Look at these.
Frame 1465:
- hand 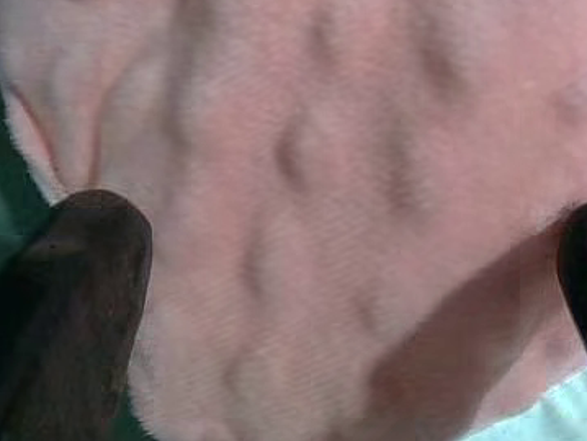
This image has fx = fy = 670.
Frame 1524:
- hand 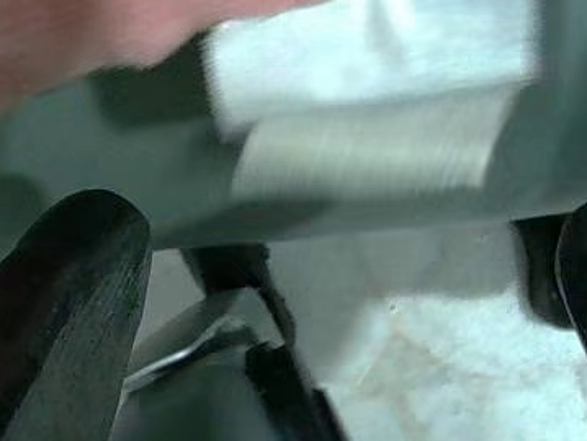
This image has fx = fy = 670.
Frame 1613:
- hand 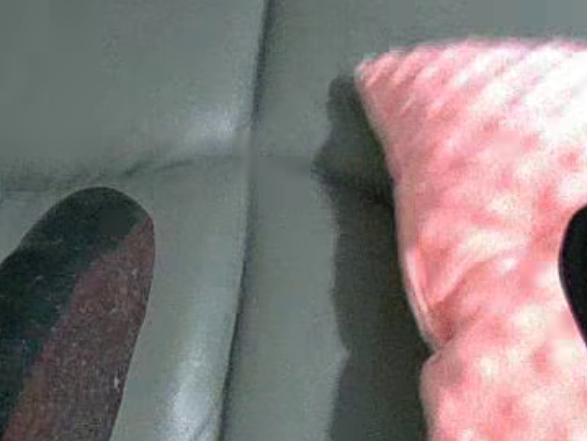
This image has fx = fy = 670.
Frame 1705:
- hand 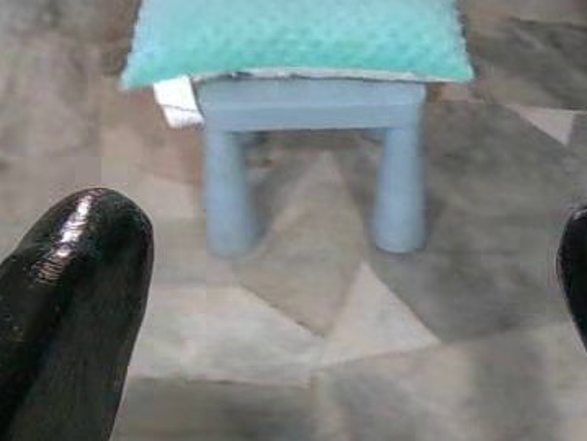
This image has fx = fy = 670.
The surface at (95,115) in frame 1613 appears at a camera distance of 0.39 m.
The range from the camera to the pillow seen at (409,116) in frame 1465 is 0.09 m.
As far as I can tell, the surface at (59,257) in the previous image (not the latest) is 0.08 m from the camera.
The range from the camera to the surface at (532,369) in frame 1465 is 0.11 m.
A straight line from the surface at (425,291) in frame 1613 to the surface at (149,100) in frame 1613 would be 0.21 m long.
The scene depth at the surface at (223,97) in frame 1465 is 0.10 m.
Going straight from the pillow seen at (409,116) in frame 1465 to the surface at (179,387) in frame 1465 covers 0.06 m.
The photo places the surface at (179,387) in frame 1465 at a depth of 0.12 m.
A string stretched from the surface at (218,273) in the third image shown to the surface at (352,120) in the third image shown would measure 0.13 m.
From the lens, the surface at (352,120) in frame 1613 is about 0.40 m away.
